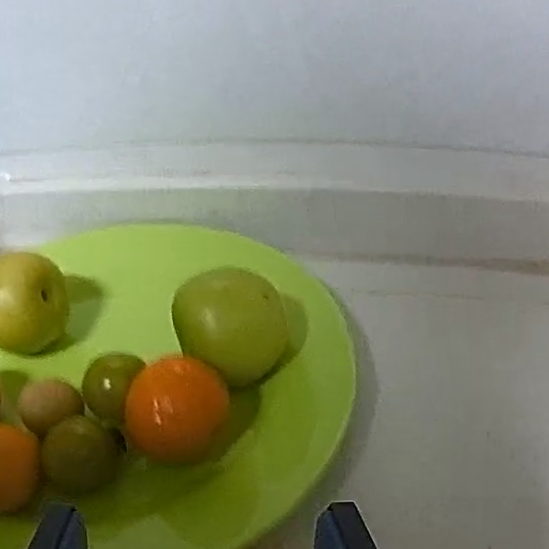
Query: Is the width of the orange near (177, 405) over 2.4 cm? (Y/N)
Result: Y
Query: What displacement of the orange near (177, 405), in camera-frame left/right, up/down and forward/back, would make it coincide with the green plate near (160, 524)? No need to be exact.
Result: left: 1 cm, then down: 4 cm, then back: 1 cm
